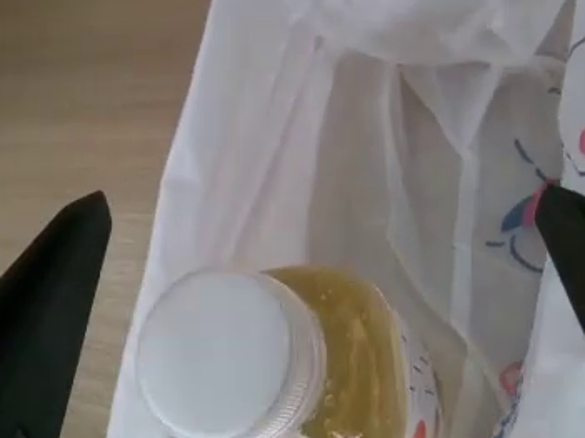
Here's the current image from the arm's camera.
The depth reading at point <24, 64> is 0.465 m.
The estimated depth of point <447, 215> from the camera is 0.274 m.
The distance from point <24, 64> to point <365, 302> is 0.441 m.
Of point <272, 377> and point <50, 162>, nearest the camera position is point <272, 377>.
